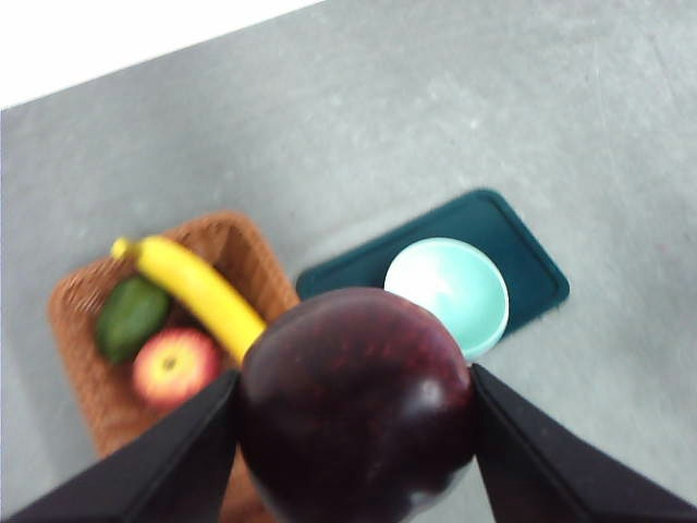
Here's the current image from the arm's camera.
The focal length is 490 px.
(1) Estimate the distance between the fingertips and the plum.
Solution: ~1.1 inches
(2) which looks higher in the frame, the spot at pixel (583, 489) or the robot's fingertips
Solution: the robot's fingertips
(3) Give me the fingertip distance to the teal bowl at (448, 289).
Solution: ~16.4 inches
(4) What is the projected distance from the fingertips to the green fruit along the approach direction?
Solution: ~11.3 inches
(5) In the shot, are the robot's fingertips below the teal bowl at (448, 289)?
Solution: yes
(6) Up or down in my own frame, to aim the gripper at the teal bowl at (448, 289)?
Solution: down
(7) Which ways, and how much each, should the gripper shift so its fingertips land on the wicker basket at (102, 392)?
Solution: 8.5 inches to the left / 7.1 inches down / 9.8 inches forward
